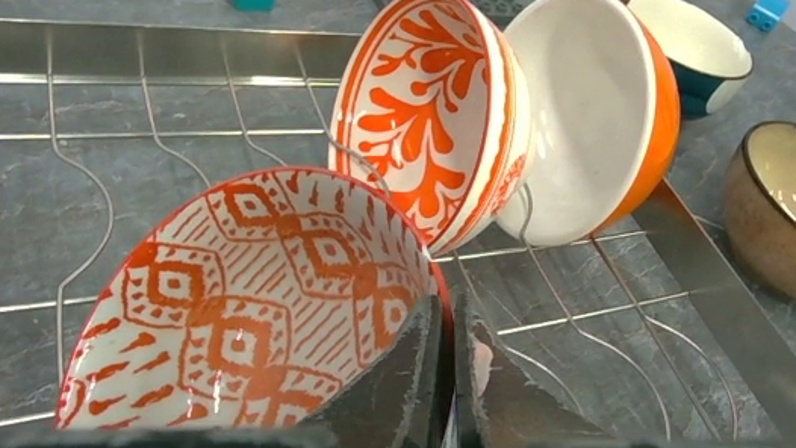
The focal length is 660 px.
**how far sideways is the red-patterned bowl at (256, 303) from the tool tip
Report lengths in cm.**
Left: 5.5 cm

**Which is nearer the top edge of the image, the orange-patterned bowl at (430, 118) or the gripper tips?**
The orange-patterned bowl at (430, 118)

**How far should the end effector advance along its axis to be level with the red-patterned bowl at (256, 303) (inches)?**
About 0.9 in

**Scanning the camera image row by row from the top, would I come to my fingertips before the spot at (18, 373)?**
Yes

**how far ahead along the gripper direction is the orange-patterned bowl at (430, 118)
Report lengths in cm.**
About 16.2 cm

